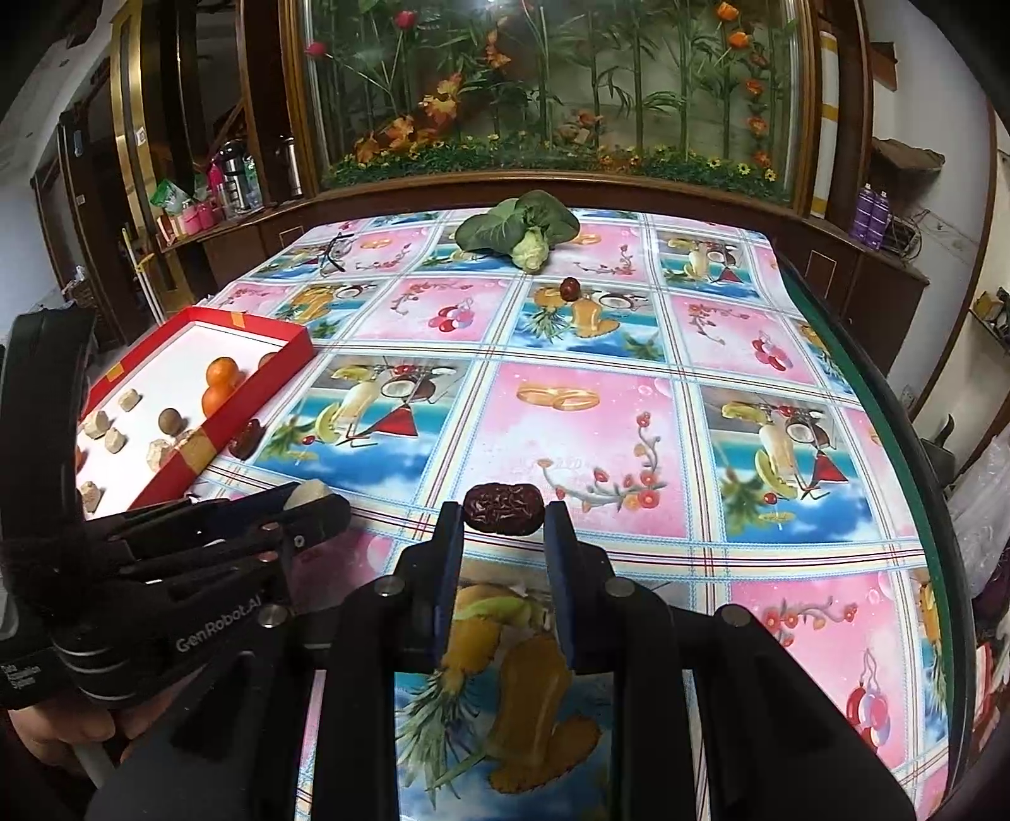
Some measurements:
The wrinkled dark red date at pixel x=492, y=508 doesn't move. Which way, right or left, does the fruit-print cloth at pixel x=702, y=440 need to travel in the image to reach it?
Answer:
left
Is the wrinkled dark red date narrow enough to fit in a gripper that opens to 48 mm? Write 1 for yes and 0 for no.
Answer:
1
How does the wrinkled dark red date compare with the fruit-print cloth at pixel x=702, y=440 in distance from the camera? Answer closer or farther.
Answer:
closer
